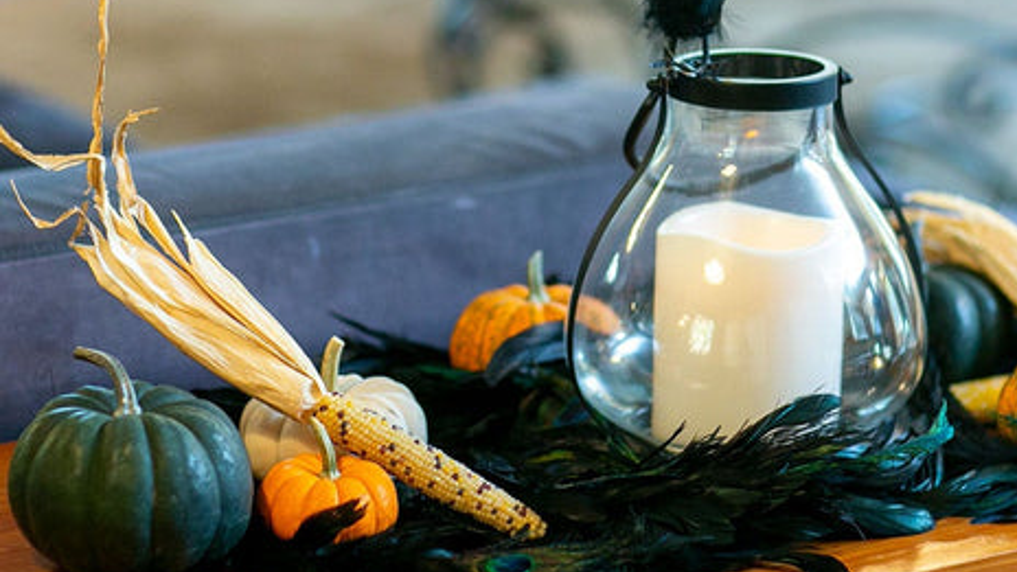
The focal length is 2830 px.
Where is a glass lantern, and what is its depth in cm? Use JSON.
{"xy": [744, 261], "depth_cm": 148.7}
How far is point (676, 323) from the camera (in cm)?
150.7
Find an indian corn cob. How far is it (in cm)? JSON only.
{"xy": [421, 465], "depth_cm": 147.9}
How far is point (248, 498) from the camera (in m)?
1.447
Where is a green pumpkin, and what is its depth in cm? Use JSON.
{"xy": [130, 481], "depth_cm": 140.4}
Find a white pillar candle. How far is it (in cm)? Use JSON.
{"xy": [744, 316], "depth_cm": 148.9}
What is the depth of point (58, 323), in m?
1.668
